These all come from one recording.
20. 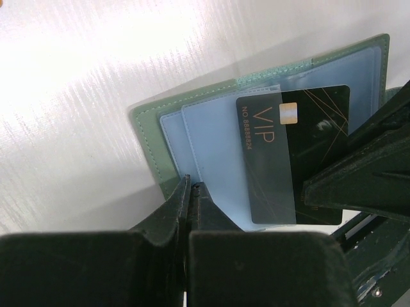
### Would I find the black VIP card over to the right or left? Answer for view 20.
Right.

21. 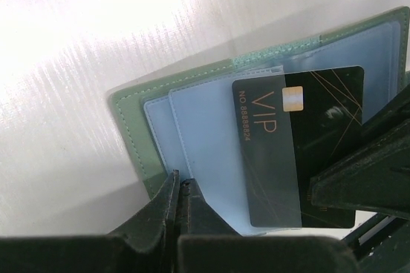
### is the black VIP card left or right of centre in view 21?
Right.

